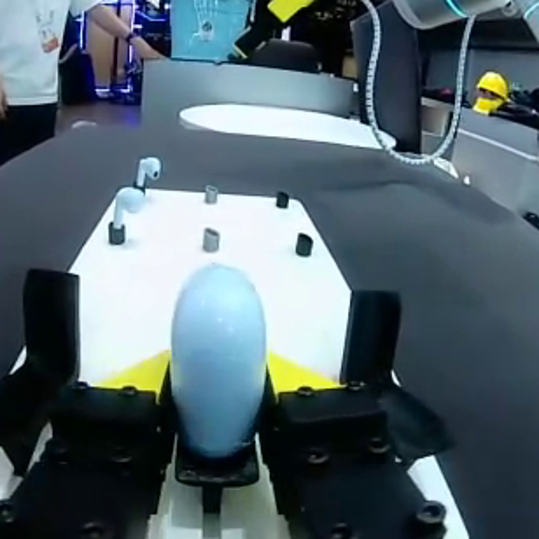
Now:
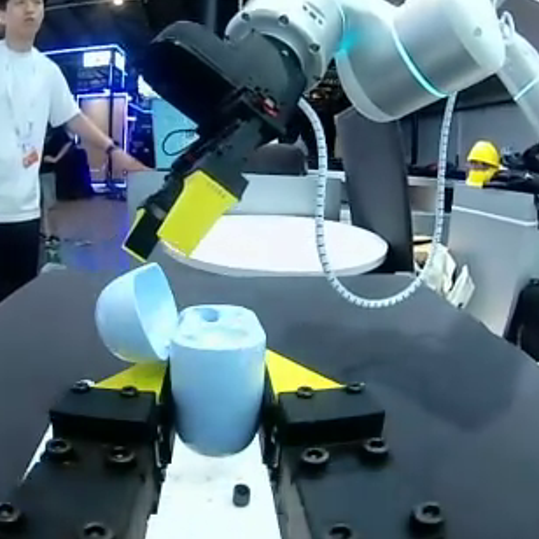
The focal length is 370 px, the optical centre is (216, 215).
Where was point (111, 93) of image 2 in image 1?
[118, 0]
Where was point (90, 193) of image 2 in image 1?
[93, 98]
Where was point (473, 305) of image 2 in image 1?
hidden
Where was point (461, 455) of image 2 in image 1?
[487, 260]
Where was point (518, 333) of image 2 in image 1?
hidden
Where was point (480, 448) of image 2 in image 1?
[502, 260]
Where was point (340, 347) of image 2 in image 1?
[366, 182]
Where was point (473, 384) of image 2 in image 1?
[486, 224]
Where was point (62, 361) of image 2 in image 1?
[111, 176]
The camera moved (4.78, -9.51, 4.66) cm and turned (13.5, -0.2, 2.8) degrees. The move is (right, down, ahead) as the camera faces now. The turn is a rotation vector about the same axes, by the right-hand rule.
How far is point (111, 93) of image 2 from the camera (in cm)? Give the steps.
Same point in image 1: (118, 0)
Lens distortion: too large to triangulate
Estimated depth: about 514.3 cm
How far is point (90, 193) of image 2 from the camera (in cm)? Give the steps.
Same point in image 1: (93, 98)
Lens distortion: too large to triangulate
Estimated depth: about 519.2 cm
